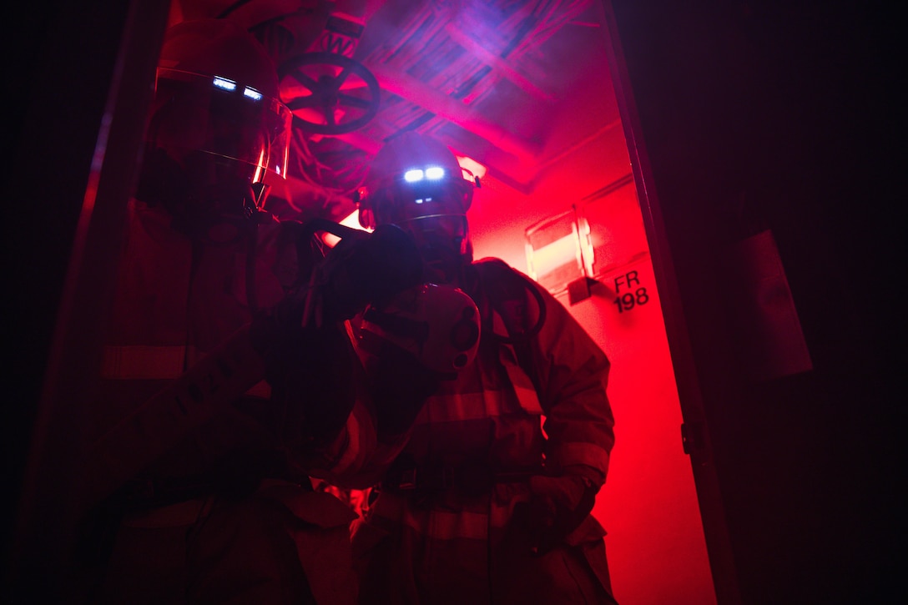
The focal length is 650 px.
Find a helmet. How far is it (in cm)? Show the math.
Pixel: (214, 119)
Edge pixels: (208, 208), (223, 19)
Size in pixels = √((223 - 208)² + (208 - 19)²) = 190 px
Actual size ≈ 37.8 cm
Depth = focal length · actual size / size in pixels = 650 · 37.8 / 190 = 129.3 cm
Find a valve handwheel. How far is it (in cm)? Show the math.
Pixel: (329, 93)
Edge pixels: (279, 78), (378, 107)
Size in pixels = √((378 - 279)² + (107 - 78)²) = 103 px
Actual size ≈ 28.1 cm
Depth = focal length · actual size / size in pixels = 650 · 28.1 / 103 = 177.3 cm
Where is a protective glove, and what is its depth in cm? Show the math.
Pixel: (361, 274)
Edge pixels: (302, 315), (414, 242)
Size in pixels = √((414 - 302)² + (315 - 242)²) = 134 px
Actual size ≈ 20.5 cm
Depth = focal length · actual size / size in pixels = 650 · 20.5 / 134 = 99.4 cm
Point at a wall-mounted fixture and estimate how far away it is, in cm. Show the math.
Pixel: (561, 254)
Edge pixels: (553, 216), (572, 304)
Size in pixels = √((572 - 553)² + (304 - 216)²) = 90 px
Actual size ≈ 26.2 cm
Depth = focal length · actual size / size in pixels = 650 · 26.2 / 90 = 189.2 cm
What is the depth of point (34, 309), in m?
0.589
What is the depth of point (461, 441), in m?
1.360
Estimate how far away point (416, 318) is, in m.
1.147
